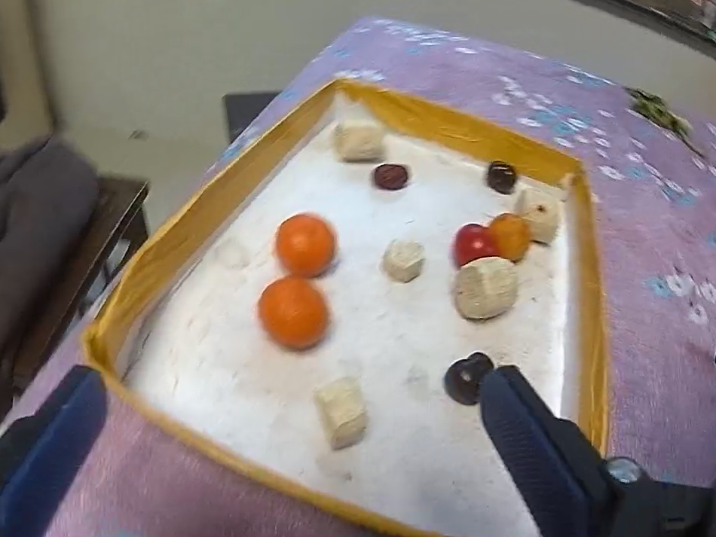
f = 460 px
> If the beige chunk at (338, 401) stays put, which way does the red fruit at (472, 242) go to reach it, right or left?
left
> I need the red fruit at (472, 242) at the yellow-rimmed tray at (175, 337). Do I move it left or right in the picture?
left
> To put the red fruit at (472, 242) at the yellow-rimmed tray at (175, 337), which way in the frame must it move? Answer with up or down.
down
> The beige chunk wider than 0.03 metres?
no
